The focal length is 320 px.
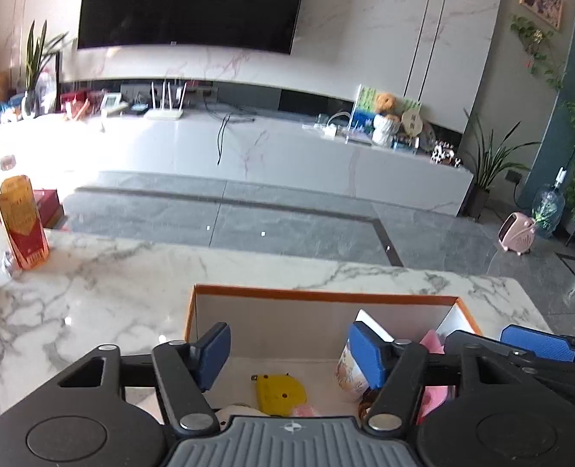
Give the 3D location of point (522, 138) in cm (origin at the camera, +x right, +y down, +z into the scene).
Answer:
(169.3, -72.1, 179.0)

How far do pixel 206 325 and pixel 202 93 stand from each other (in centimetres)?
161.9

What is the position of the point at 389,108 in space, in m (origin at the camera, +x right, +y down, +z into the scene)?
(0.564, -0.701, 1.628)

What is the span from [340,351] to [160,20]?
1718 millimetres

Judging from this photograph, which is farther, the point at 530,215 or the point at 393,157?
the point at 530,215

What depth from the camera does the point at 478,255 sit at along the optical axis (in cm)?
151.1

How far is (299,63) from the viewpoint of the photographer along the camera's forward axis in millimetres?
1573

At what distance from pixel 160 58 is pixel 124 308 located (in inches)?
64.11

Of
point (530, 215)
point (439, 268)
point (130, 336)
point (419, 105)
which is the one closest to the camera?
point (130, 336)

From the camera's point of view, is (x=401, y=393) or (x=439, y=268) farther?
(x=439, y=268)

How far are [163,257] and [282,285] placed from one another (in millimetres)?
192

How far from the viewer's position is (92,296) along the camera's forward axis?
38.1cm

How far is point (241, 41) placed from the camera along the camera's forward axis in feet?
4.628

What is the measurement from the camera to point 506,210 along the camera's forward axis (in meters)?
2.093

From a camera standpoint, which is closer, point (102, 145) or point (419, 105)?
point (102, 145)

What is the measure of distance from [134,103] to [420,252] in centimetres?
172.9

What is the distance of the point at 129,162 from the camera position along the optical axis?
1.563m

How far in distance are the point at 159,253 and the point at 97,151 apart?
1.406 metres

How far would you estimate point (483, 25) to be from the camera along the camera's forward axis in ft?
4.564

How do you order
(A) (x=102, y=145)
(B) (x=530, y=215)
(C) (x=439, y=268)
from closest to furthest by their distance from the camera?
(C) (x=439, y=268), (A) (x=102, y=145), (B) (x=530, y=215)

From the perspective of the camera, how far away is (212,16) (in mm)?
1316

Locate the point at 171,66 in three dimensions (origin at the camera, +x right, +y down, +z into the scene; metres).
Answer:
(-0.641, -0.937, 1.530)

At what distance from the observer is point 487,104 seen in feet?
5.559
